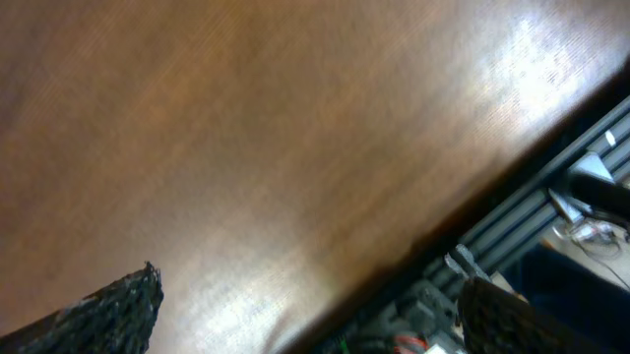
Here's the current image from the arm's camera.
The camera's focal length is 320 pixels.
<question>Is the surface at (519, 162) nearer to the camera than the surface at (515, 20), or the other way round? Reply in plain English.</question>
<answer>Depth-wise, of the surface at (515, 20) and the surface at (519, 162), the nearer is the surface at (515, 20).</answer>
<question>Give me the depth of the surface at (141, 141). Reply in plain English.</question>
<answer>The z-distance from the camera to the surface at (141, 141) is 9.5in.</answer>
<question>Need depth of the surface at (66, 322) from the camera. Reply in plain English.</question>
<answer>From the lens, the surface at (66, 322) is about 2.4in away.</answer>
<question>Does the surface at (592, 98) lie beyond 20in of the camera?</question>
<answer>no</answer>
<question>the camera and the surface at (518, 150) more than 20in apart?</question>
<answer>no</answer>
